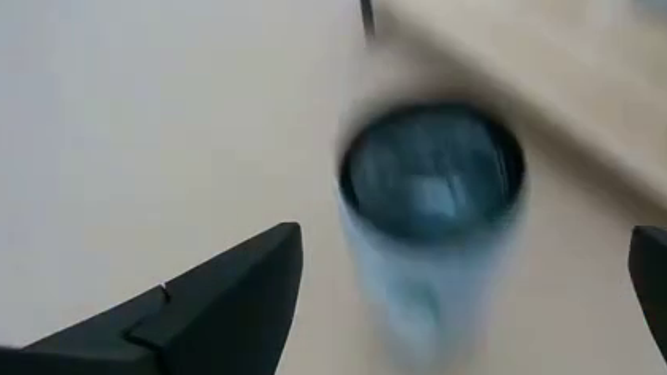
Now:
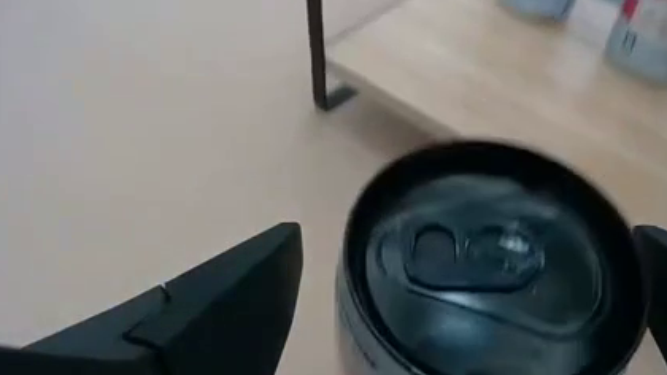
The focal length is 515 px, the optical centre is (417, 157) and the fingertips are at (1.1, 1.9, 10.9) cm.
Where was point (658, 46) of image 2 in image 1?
out of view
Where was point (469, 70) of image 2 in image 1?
[509, 5]
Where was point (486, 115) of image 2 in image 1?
[520, 51]
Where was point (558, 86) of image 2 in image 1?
[586, 22]
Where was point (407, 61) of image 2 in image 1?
out of view
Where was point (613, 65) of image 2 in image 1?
[638, 1]
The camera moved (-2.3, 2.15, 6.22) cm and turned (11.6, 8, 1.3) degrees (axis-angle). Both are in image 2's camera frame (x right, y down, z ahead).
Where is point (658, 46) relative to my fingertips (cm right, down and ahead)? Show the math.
In image 1: out of view, so can't triangulate
Estimated depth ≈ 29.3 cm
Right of the camera = (x − centre x) × depth / focal length = (658 − 417) × 29.3 / 515 = 13.7 cm
Down from the camera = (y − centre y) × depth / focal length = (46 − 157) × 29.3 / 515 = -6.3 cm
From the fingertips = (right, down, depth) − fingertips = (13.7, -6.3, 29.3) − (1.1, 1.9, 10.9) = (12.6, -8.2, 18.4) cm
Between the fingers? no
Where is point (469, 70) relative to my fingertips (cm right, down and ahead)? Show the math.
In image 1: (509, 5)
Lens distortion: small
With the camera's turn undone = (509, 5) rotated by (-11.6, -8, -1.3) degrees = (432, 114)
Parallax in y = 114 − 70 = 44 px
Pixels from centre = 114 − 157 = -43 px
Depth = (focal length × move down − pixels from centre × move ahead) / parallax = (515 × 2.15 − (-43) × 6.22) / 44 = (1107.25 − (-267.46)) / 44 = 1374.71 / 44 = 31.2 cm
Right of the camera = (x − centre x) × depth / focal length = (469 − 417) × 31.2 / 515 = 3.2 cm
Down from the camera = (y − centre y) × depth / focal length = (70 − 157) × 31.2 / 515 = -5.3 cm
From the fingertips = (right, down, depth) − fingertips = (3.2, -5.3, 31.2) − (1.1, 1.9, 10.9) = (2.1, -7.2, 20.3) cm
Between the fingers? no
